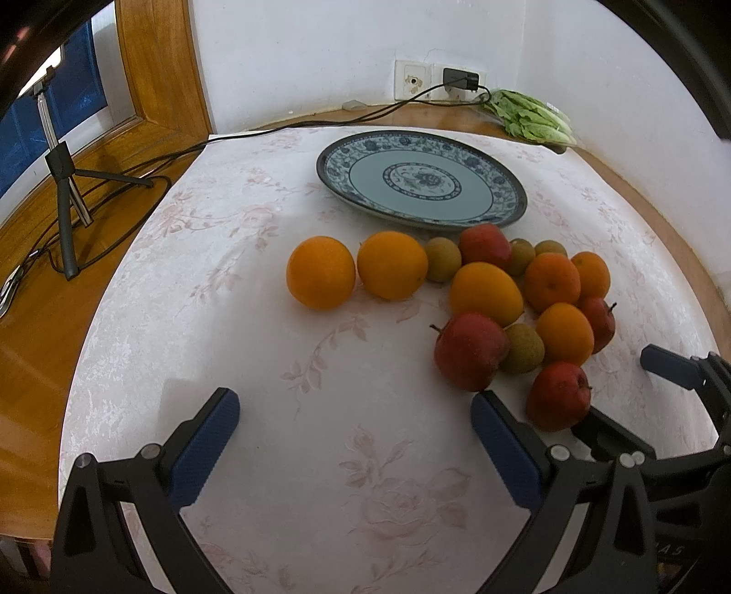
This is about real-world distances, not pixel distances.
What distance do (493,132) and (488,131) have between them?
11mm

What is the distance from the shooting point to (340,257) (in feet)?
0.42

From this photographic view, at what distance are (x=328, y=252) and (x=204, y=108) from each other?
1.171 ft

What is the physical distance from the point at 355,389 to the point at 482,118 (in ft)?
1.70

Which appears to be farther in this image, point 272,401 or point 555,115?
point 555,115

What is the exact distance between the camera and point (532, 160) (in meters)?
0.28

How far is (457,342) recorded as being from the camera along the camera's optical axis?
10.2 cm

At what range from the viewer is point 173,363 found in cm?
12.1

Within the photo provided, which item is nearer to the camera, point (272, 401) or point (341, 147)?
point (272, 401)

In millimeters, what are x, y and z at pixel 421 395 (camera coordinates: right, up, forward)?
(29, -36, 115)

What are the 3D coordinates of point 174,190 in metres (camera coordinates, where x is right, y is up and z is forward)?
(-0.182, 0.124, 0.223)

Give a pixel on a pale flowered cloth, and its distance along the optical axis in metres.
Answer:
(319, 457), 0.100 metres

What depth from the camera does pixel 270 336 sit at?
0.13 meters

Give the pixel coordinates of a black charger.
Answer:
[462, 78]

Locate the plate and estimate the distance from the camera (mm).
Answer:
(502, 219), 170 mm

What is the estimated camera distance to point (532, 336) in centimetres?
10.8

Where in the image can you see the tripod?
[63, 192]

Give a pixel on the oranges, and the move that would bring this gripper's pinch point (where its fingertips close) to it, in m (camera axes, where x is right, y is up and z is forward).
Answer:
(320, 273), offset (-0.014, 0.052, -0.008)

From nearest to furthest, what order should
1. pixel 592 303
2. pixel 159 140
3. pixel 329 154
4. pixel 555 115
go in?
pixel 592 303
pixel 329 154
pixel 159 140
pixel 555 115

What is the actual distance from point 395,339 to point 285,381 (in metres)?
0.06

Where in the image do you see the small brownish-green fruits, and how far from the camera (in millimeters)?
[442, 259], 140 millimeters

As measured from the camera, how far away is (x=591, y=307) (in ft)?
0.37

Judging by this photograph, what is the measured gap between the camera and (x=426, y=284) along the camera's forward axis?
0.15m
